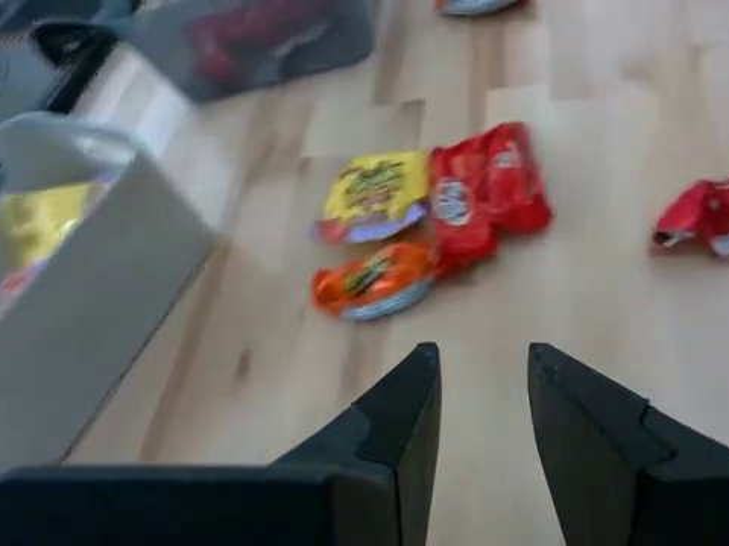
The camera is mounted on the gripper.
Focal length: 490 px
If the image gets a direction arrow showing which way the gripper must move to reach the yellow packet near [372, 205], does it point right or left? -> left
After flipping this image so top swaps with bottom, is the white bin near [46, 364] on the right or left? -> left
